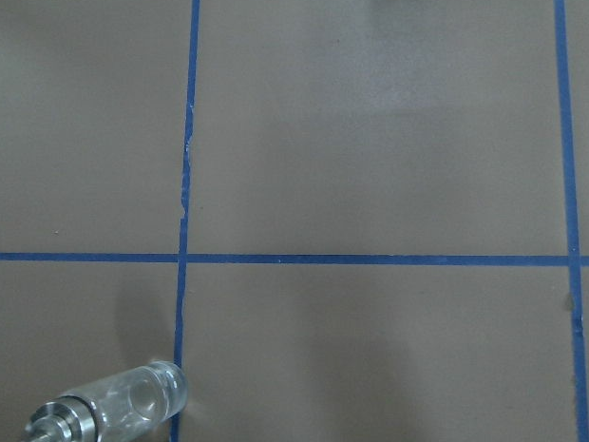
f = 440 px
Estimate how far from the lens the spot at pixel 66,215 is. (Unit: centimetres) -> 53.6
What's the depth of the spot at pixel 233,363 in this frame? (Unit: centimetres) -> 47.4
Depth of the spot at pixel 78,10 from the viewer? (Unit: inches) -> 22.3
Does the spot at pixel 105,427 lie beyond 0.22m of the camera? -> Yes.
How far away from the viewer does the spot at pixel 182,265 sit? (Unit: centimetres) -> 49.8
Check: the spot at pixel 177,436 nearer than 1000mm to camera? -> Yes.
